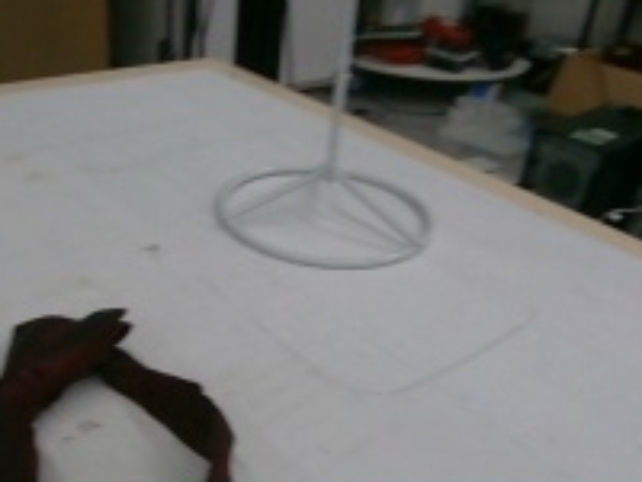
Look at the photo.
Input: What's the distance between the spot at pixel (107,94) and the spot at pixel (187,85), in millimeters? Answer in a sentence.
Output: In the real scene, the spot at pixel (107,94) and the spot at pixel (187,85) are separated by 83 mm, point to point.
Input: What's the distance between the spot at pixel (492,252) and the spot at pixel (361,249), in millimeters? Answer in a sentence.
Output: In the real scene, the spot at pixel (492,252) and the spot at pixel (361,249) are separated by 81 mm, point to point.
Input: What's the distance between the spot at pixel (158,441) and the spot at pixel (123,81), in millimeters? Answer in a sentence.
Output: In the real scene, the spot at pixel (158,441) and the spot at pixel (123,81) are separated by 479 mm, point to point.
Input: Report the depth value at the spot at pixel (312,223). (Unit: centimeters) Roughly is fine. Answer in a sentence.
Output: From the lens, the spot at pixel (312,223) is about 44 cm away.
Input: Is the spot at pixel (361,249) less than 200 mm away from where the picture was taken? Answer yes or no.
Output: No
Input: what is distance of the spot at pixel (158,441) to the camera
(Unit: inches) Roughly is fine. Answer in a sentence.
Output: The distance from the camera to the spot at pixel (158,441) is 10 in.
